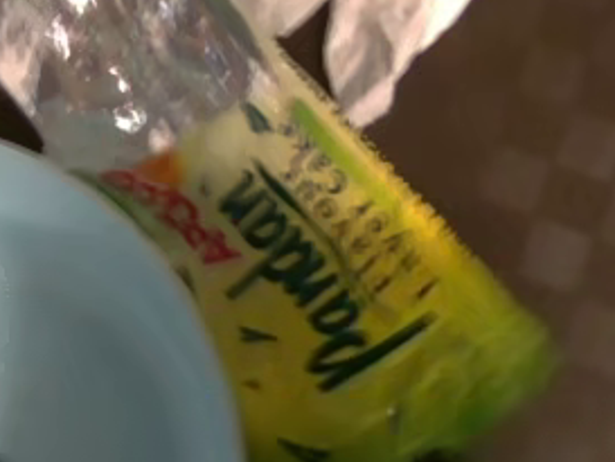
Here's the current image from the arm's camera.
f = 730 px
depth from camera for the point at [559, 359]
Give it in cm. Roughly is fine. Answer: 15cm
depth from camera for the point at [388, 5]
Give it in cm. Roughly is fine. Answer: 15cm
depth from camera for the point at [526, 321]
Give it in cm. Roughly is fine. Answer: 14cm
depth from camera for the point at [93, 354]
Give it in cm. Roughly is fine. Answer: 15cm
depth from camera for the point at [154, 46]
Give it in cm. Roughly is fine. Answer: 14cm
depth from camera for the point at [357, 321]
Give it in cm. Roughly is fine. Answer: 14cm
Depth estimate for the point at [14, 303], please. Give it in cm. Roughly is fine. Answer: 15cm
